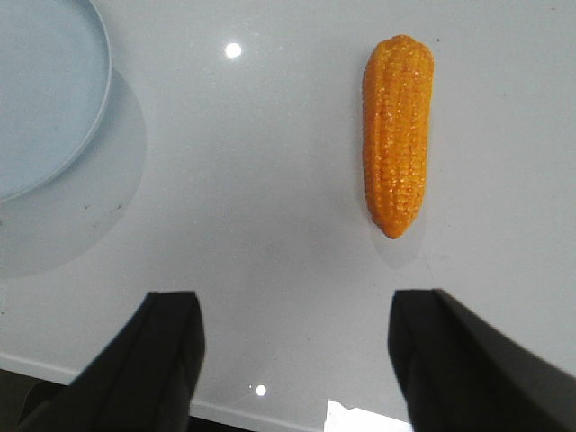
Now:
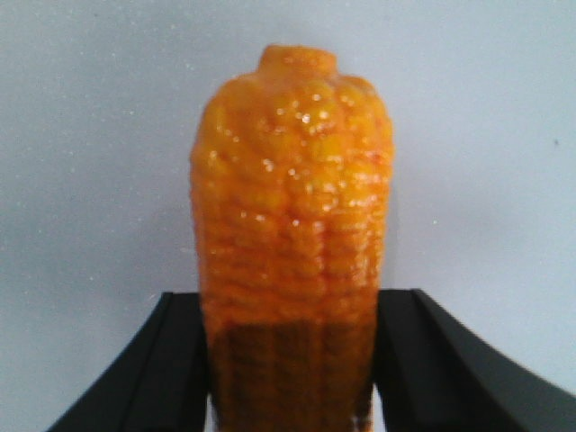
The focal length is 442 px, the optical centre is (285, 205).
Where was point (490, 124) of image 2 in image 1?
[472, 87]
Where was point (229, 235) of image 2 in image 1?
[387, 72]
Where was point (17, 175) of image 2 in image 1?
[290, 87]
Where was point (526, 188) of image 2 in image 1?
[487, 111]
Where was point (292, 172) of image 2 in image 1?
[407, 56]
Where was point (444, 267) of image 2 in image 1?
[454, 139]
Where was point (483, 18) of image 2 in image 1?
[468, 51]
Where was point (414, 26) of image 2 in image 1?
[442, 52]
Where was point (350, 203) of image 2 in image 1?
[423, 67]
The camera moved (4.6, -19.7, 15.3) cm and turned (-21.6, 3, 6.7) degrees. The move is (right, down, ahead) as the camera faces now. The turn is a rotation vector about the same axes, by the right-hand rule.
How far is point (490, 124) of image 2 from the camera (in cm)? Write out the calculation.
In image 1: (472, 87)
Lens distortion: small
Without the rotation = (472, 87) rotated by (21.6, -3, -6.7) degrees = (452, -143)
Parallax in y = -143 - 124 = -267 px
Pixels from centre = -143 - 205 = -348 px
Depth = (focal length * move down - pixels from centre * move ahead) / parallax = (442 * (-19.7) - (-348) * 15.3) / (-267) = (-8707.4 - (-5324.4)) / (-267) = -3383 / (-267) = 12.7 cm
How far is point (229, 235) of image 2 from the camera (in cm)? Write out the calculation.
In image 1: (387, 72)
Lens distortion: small
Without the rotation = (387, 72) rotated by (21.6, -3, -6.7) degrees = (352, -155)
Parallax in y = -155 - 235 = -390 px
Pixels from centre = -155 - 205 = -360 px
Depth = (focal length * move down - pixels from centre * move ahead) / parallax = (442 * (-19.7) - (-360) * 15.3) / (-390) = (-8707.4 - (-5508)) / (-390) = -3199.4 / (-390) = 8.2 cm
